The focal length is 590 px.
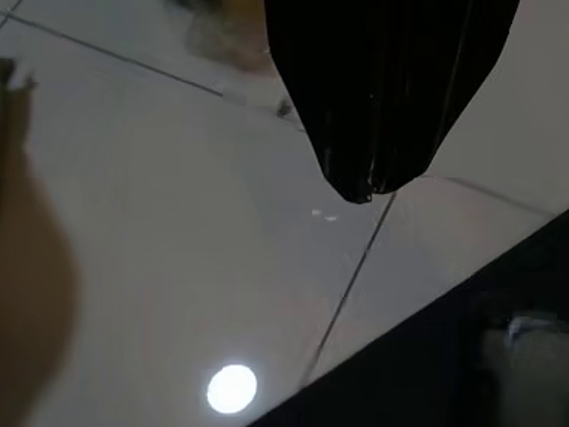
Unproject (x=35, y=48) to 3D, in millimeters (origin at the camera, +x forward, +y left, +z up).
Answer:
(805, 324, 213)

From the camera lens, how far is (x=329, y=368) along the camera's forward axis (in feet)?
2.015

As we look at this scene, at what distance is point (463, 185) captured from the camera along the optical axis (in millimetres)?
666

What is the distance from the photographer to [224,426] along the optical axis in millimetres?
606

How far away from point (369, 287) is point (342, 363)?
0.091 meters

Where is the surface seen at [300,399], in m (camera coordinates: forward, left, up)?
(0.583, -0.017, -0.187)

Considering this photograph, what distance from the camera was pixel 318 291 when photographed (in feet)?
2.103

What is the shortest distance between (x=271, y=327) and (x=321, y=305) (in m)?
0.061

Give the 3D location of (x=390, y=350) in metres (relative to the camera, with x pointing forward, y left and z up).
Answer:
(0.589, -0.108, -0.139)

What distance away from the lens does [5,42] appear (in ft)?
2.682

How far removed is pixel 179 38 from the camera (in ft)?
2.551

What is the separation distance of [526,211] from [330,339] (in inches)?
10.33

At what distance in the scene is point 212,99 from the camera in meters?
0.740

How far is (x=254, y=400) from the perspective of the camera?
60.9cm

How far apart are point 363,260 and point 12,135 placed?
46.6 centimetres

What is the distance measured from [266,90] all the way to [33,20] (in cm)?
34.1

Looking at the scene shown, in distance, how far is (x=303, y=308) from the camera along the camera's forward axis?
63.7 centimetres
